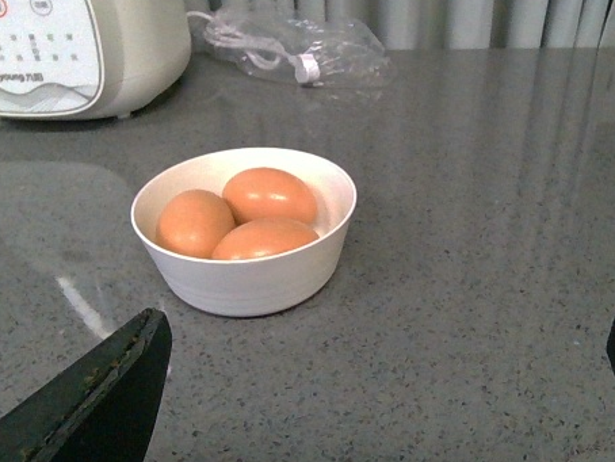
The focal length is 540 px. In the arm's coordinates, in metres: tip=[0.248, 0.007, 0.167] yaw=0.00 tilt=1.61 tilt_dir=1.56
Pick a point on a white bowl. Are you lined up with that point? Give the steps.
White bowl: pixel (245, 275)
Going straight down, the gripper lands: below the image
Gap right in the image: about -0.051 m
Gap up in the image: about 0.125 m
Image right, in the arm's axes = (cos(yaw), sin(yaw)) = (cos(0.00), sin(0.00)) = (1.000, 0.000)
Image up, in the arm's axes = (-sin(yaw), cos(yaw)) = (0.000, 1.000)
Move = gap right * image right + gap up * image up = -0.051 * (1.000, 0.000) + 0.125 * (0.000, 1.000) = (-0.051, 0.125) m
Target = tip + move = (0.248, 0.007) + (-0.051, 0.125) = (0.197, 0.132) m
Length of the move = sqrt((-0.051)^2 + 0.125^2) = 0.135 m
Lined up (within 0.02 m)? 0.135 >= 0.02, so no
